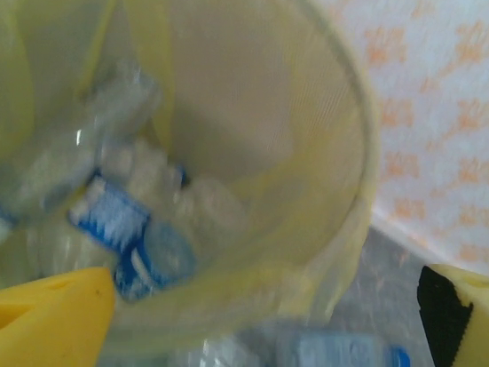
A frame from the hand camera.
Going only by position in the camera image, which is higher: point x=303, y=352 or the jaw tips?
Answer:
The jaw tips are higher in the camera image.
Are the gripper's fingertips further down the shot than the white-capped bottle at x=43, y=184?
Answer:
Yes.
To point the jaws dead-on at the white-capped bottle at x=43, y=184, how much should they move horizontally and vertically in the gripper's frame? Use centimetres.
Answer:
Aligning the claw with the white-capped bottle at x=43, y=184 in the tool frame takes 17.5cm to the left and 6.9cm down.
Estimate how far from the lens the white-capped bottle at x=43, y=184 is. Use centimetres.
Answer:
The white-capped bottle at x=43, y=184 sits about 27.5cm away.
